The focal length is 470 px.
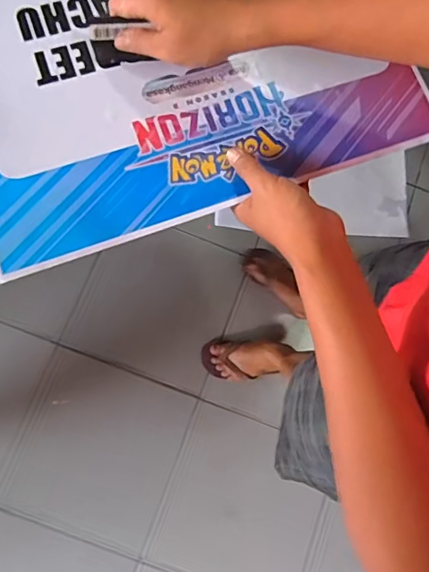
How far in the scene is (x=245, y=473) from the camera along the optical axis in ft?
4.409

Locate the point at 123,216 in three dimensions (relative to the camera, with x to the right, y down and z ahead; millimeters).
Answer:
(-79, -64, 411)

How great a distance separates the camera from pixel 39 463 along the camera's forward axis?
4.217ft

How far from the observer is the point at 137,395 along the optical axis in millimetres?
1330

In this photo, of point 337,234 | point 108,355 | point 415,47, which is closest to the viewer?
point 415,47

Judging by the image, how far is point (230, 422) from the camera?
1345mm

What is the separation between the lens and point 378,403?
346 mm

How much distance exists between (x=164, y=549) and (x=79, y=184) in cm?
114.9

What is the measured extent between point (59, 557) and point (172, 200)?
1.578m

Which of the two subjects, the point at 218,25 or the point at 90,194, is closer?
the point at 218,25

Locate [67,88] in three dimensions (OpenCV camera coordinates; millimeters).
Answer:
(-133, -182, 414)

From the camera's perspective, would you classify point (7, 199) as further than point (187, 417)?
No

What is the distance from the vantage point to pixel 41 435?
1288 millimetres

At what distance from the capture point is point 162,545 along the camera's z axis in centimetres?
129.8

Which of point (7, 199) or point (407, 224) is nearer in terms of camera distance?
point (7, 199)

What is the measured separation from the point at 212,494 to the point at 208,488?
1.8cm

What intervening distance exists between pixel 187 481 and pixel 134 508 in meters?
0.143

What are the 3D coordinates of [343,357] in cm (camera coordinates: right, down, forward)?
(9.5, 4.9, 35.7)

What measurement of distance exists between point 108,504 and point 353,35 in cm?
125.9

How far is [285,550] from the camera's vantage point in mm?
1312

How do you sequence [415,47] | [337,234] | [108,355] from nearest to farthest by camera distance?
[415,47] < [337,234] < [108,355]

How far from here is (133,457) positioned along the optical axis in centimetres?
132.5

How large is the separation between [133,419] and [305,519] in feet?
1.684
